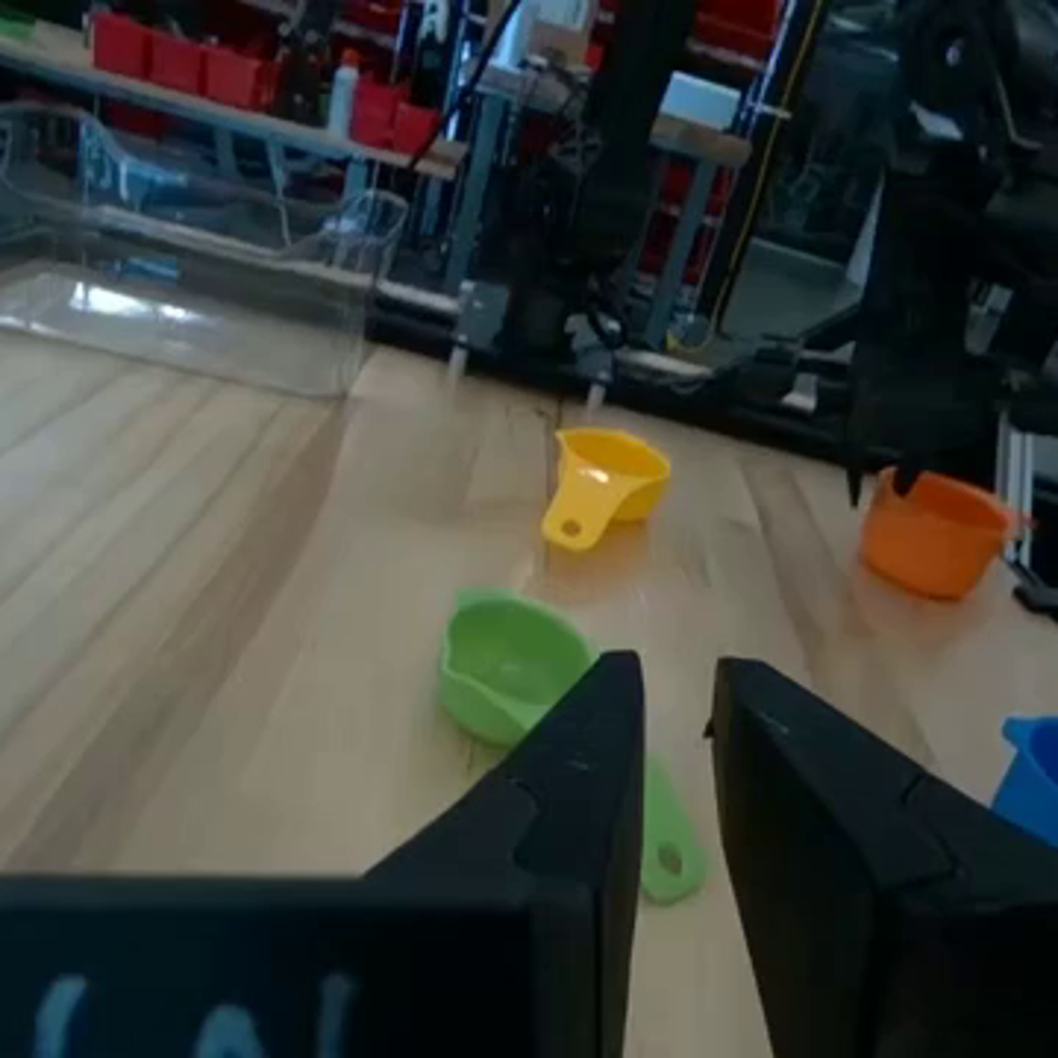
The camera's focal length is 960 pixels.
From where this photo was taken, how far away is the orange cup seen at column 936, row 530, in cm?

58.0

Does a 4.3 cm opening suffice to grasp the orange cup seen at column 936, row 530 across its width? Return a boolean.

false

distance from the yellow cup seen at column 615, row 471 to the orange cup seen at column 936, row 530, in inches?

8.1

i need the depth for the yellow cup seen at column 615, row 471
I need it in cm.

52.4

